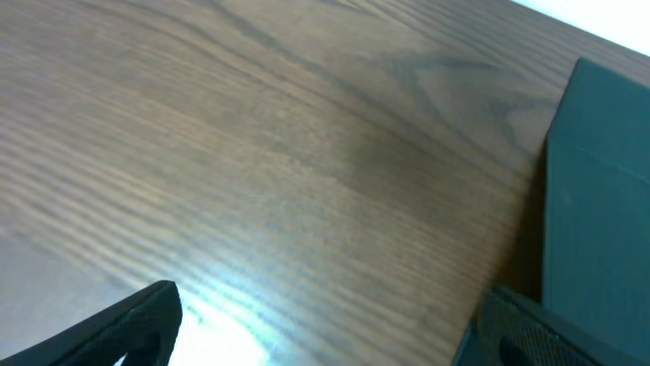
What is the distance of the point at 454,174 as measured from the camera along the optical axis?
10.45 inches

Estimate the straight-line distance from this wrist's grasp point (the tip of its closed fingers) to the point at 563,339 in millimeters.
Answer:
57

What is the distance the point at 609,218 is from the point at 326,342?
24.0 cm

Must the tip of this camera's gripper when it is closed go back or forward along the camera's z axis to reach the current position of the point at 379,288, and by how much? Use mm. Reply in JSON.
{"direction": "forward", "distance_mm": 157}

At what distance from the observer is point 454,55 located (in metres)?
0.28

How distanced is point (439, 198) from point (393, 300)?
87 mm

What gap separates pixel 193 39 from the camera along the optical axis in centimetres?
27.7

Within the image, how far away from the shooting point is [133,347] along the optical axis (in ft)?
0.25

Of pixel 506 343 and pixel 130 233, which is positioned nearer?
pixel 506 343

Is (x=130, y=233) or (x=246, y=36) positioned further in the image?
(x=246, y=36)

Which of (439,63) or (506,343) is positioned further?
(439,63)

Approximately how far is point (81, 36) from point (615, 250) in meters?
0.46

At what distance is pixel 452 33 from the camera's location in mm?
282

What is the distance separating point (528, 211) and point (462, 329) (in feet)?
0.35

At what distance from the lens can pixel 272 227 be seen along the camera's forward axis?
0.844ft

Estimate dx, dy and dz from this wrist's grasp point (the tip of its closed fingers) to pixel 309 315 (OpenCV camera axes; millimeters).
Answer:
(-13, 66, 154)

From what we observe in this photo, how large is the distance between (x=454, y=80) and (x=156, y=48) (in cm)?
25.2

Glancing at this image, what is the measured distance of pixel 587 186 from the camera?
259 mm

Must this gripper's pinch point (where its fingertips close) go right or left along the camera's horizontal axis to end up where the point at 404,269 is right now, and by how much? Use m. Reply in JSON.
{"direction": "right", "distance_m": 0.060}

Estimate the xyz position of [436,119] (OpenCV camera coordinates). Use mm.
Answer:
(89, -53, 271)

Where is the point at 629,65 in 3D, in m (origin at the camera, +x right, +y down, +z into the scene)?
(0.259, -0.101, 0.281)

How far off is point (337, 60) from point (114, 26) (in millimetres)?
192

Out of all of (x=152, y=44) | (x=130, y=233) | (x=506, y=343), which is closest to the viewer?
(x=506, y=343)

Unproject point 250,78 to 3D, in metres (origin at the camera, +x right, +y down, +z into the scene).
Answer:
(-0.064, -0.087, 0.273)

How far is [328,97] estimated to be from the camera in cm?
27.2

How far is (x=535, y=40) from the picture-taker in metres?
0.28

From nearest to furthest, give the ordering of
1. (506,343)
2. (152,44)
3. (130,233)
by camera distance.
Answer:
1. (506,343)
2. (130,233)
3. (152,44)
